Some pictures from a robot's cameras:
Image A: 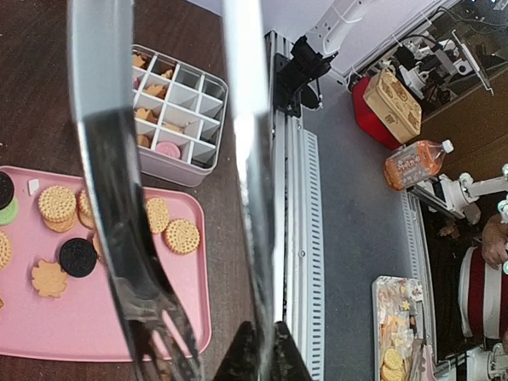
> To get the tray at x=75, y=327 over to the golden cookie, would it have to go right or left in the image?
Right
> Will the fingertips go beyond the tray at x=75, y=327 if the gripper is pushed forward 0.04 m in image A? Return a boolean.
False
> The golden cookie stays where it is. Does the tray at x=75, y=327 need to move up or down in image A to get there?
Up
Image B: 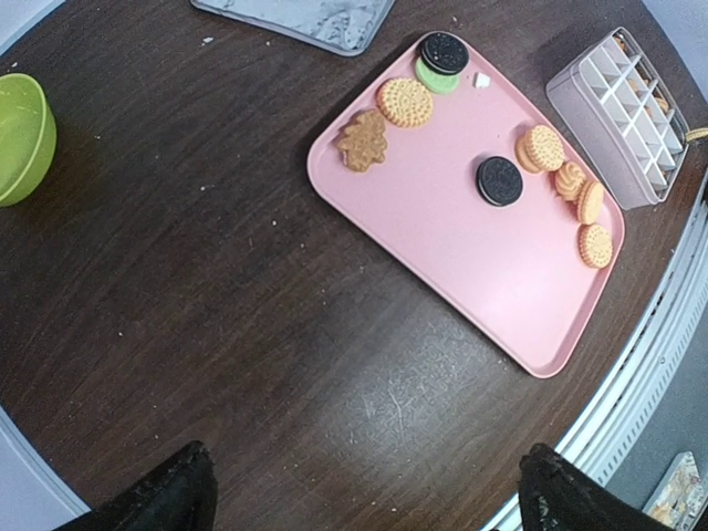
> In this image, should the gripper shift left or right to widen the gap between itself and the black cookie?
Left
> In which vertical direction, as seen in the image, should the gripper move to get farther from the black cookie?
Down
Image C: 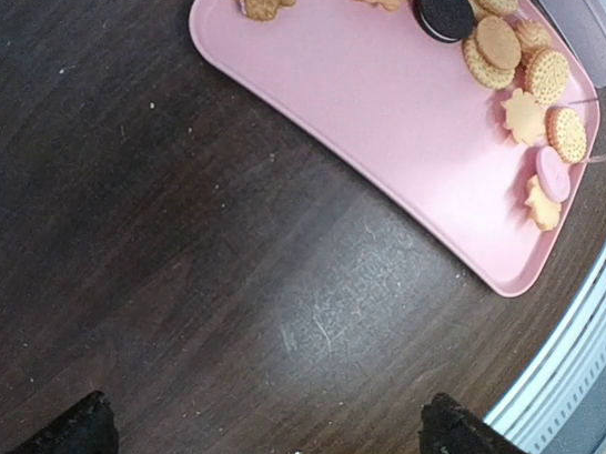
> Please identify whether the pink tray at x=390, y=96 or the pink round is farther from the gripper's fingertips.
The pink round
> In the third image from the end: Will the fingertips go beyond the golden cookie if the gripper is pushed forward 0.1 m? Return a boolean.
False
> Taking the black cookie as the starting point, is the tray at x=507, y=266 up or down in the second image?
Down
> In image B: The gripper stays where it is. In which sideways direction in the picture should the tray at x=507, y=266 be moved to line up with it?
Left
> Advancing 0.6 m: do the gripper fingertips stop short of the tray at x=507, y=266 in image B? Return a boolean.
False
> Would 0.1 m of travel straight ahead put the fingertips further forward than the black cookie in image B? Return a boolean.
False
